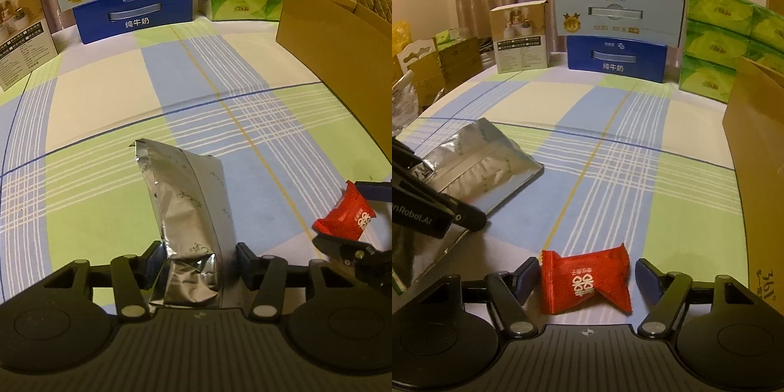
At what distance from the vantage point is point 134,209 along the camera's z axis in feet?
0.618

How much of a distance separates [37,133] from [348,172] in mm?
378

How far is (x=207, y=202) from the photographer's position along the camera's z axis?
0.420 feet

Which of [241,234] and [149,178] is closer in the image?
[149,178]

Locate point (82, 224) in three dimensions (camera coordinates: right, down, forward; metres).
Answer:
(-0.101, 0.025, 0.182)

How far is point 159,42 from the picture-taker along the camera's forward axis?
12.47 inches

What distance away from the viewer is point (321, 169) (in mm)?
208

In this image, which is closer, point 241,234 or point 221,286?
point 221,286

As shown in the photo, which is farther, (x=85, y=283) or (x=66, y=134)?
(x=66, y=134)

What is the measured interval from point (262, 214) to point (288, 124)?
120 mm

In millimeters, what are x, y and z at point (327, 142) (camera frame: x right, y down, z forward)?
(153, -63, 225)

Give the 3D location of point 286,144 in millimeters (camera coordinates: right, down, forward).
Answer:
(96, -54, 222)

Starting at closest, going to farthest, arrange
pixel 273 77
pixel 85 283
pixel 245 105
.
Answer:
pixel 85 283 < pixel 245 105 < pixel 273 77

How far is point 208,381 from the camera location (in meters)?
0.036

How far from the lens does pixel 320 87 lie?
0.899 ft

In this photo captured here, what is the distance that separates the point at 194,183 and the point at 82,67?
1.040ft

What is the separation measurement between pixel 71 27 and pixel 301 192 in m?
0.634

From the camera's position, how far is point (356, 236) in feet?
0.500

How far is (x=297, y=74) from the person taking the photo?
0.284m

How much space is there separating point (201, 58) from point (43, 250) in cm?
32.1

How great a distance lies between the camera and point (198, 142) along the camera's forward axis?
0.221 metres

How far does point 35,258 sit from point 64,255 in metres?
0.035

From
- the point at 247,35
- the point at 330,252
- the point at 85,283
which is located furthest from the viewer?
the point at 247,35
